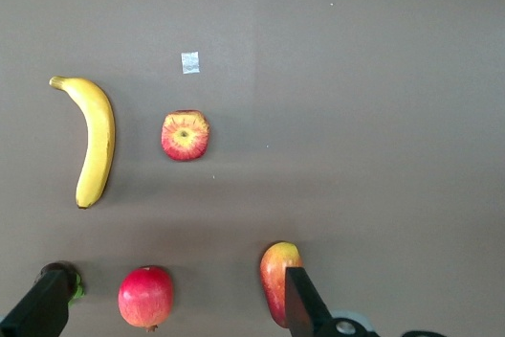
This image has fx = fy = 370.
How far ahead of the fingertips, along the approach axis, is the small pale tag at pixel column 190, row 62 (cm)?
38.0 cm
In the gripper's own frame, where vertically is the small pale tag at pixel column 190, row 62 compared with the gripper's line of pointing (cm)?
13.6 cm up
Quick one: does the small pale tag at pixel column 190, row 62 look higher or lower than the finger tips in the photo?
higher
